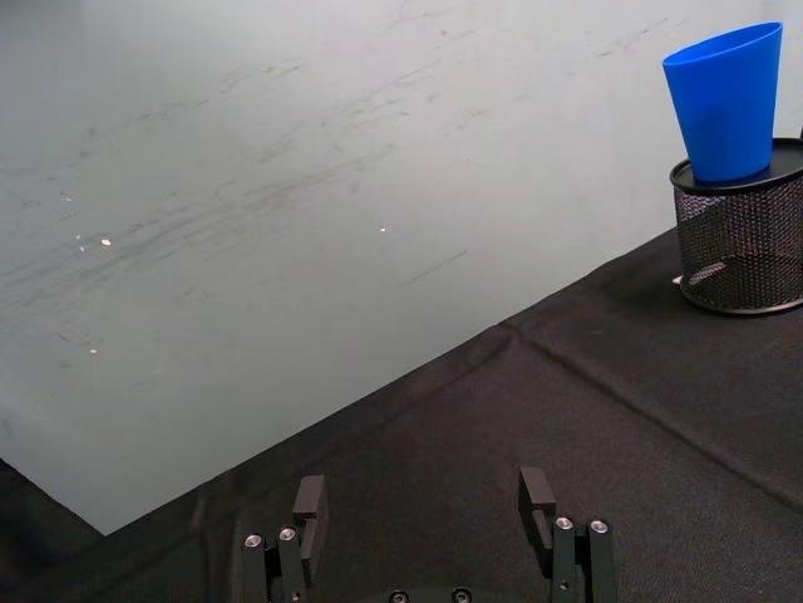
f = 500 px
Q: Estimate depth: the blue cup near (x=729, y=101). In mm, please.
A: About 294 mm.
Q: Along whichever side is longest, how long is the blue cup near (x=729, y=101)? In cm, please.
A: About 9.6 cm.
